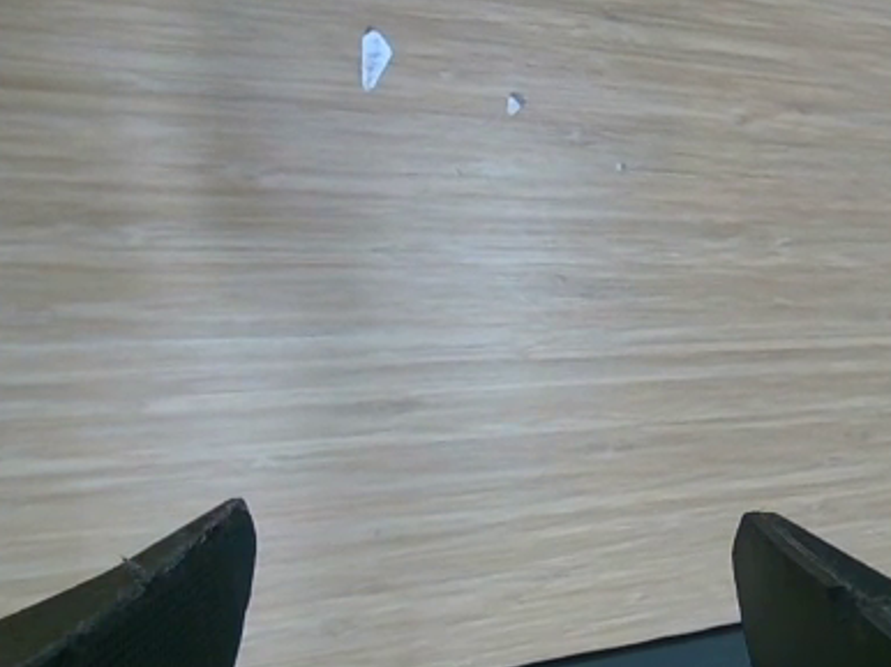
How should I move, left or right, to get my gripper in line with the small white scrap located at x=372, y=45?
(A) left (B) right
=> A
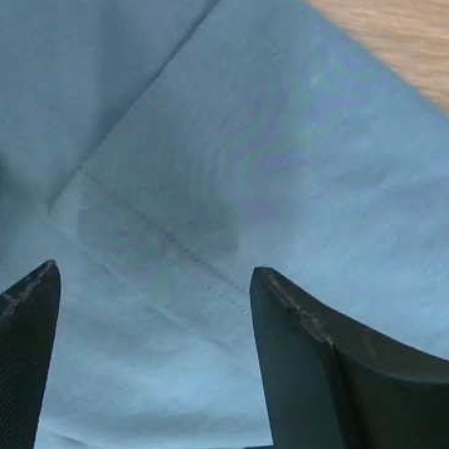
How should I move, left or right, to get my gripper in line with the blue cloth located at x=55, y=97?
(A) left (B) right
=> A
